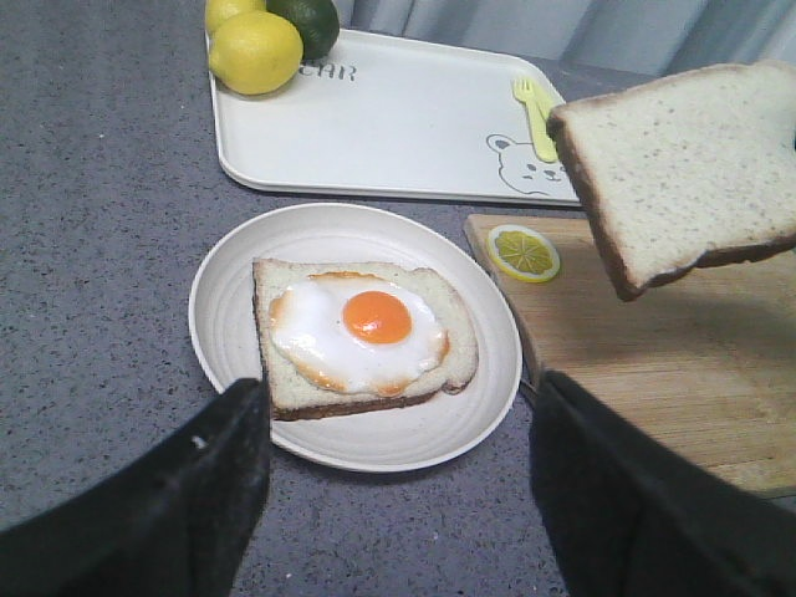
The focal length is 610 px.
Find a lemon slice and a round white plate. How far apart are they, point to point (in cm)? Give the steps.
Lemon slice: pixel (520, 251), depth ≈ 45.3 cm
Round white plate: pixel (427, 434), depth ≈ 33.5 cm
Offset in the image plane ≈ 12.8 cm
Depth offset = 45.3 - 33.5 = 11.8 cm
Total distance = sqrt(offset in the image plane^2 + depth offset^2) = sqrt(12.8^2 + 11.8^2) = 17.4 cm
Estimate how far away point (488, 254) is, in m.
0.44
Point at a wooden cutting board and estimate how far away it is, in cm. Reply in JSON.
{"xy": [692, 360], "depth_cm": 42.3}
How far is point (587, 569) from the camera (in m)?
0.09
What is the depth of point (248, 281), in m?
0.38
